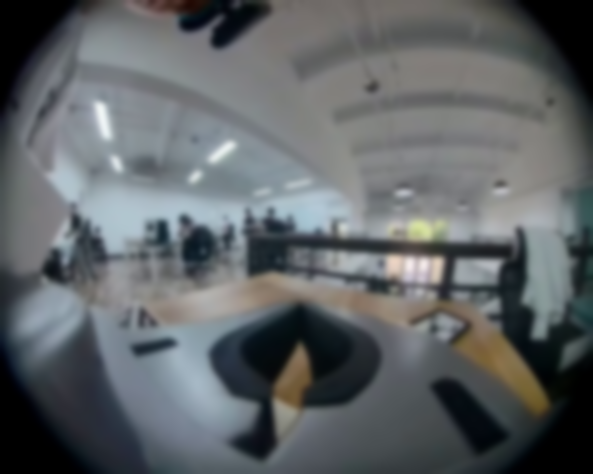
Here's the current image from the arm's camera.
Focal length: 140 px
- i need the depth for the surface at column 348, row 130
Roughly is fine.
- About 3.1 meters.
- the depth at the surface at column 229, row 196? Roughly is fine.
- About 6.0 meters.
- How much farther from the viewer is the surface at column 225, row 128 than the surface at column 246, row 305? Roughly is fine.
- About 2.3 meters.
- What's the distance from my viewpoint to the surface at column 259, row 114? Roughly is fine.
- About 1.2 meters.
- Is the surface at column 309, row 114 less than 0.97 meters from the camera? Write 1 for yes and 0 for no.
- 0
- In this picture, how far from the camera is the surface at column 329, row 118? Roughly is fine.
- About 2.6 meters.
